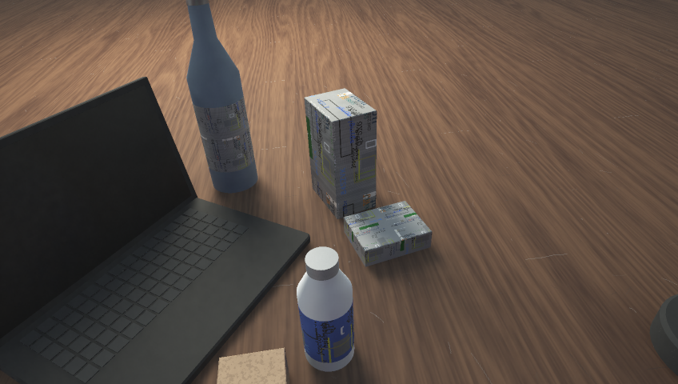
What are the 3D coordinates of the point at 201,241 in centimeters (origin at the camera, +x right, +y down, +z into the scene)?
(-19.0, 6.8, 59.6)

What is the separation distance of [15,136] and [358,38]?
1.126 metres

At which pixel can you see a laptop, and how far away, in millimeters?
(121,250), 580 millimeters

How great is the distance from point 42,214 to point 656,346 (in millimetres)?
673

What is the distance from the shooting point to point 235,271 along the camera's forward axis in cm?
54.6

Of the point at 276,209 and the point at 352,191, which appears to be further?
the point at 276,209

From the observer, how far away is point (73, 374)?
1.431 feet

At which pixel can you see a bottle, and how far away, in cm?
(219,106), 62.5 cm

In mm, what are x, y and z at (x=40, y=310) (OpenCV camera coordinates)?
(-344, 136, 499)

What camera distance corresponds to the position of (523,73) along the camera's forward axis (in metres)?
1.097

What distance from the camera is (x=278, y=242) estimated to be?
0.589 meters

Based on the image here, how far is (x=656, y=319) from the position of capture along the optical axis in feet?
1.481

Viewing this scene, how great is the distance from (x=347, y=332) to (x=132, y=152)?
0.378 metres

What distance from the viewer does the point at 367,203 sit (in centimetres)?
65.3

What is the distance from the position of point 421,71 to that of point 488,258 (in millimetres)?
700

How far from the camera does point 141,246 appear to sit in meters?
0.594

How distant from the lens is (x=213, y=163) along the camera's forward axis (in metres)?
0.686

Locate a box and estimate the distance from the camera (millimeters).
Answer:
[342, 150], 582 millimeters

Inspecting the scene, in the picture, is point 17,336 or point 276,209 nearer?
point 17,336

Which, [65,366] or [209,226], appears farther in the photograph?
[209,226]
